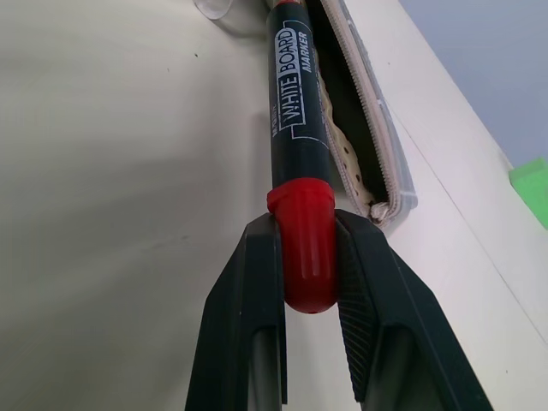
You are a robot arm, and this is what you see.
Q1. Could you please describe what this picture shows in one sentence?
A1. A dark gripper has its two fingers around the red end of a black whiteboard marker, above a pale surface with an open zipped pouch on it.

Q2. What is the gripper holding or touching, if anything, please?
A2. A whiteboard marker

Q3. What's the z-distance of the red marker at pixel x=297, y=145 from the camera?
A3. Somewhere near 10.2 centimeters.

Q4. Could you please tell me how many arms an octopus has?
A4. Eight arms

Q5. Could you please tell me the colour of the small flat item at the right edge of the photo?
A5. It is bright green.

